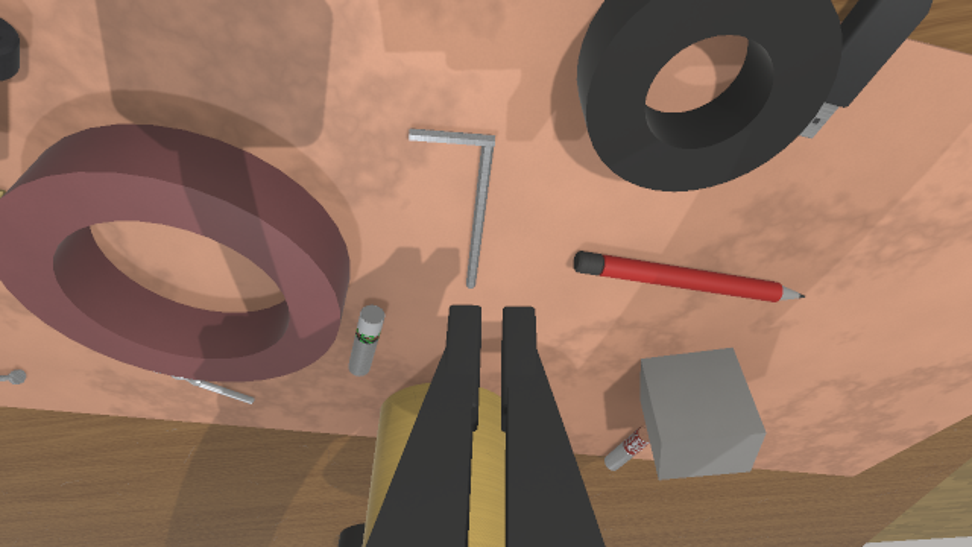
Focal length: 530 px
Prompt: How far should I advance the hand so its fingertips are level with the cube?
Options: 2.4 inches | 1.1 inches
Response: 1.1 inches

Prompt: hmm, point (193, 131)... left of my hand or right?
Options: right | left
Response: left

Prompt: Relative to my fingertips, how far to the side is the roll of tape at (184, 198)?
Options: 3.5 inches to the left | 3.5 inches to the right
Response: 3.5 inches to the left

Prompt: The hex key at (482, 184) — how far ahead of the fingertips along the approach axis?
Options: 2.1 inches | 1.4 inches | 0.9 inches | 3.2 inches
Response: 2.1 inches

